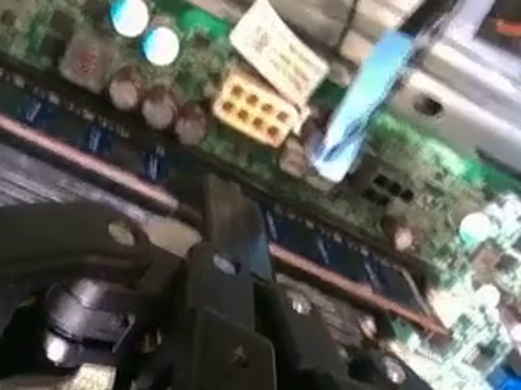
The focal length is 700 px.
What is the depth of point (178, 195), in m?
0.16
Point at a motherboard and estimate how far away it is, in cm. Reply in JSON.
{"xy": [44, 55], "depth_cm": 16.8}
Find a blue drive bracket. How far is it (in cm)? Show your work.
Location: (337, 150)
Edges: (321, 174), (406, 35)
Size in the image = √((406 - 321)² + (174 - 35)²) = 163 px
Real size ≈ 3.6 cm
Depth = focal length · real size / size in the image = 700 · 3.6 / 163 = 15.5 cm
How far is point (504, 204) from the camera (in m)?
0.19
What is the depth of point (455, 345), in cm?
21.4
